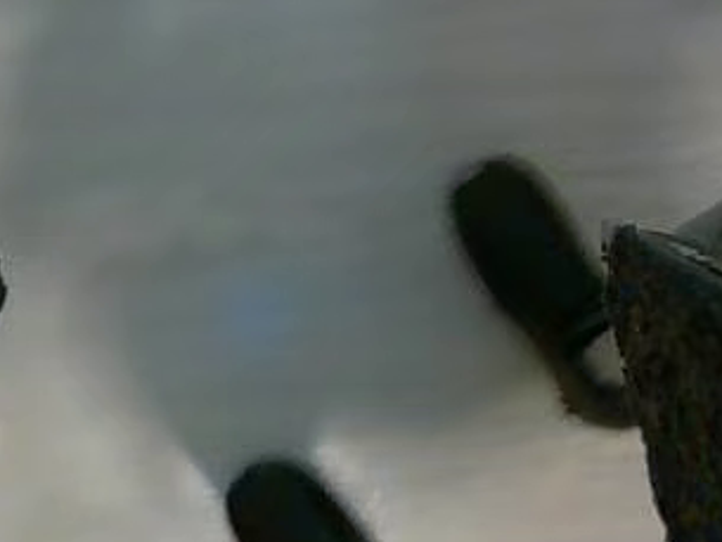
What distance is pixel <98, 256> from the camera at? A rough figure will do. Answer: Around 605 millimeters.
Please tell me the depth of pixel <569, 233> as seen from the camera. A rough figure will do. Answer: I'd say 647 millimeters.
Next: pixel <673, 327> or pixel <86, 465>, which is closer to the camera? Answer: pixel <673, 327>
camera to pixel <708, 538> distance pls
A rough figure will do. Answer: The depth is 92 millimeters.
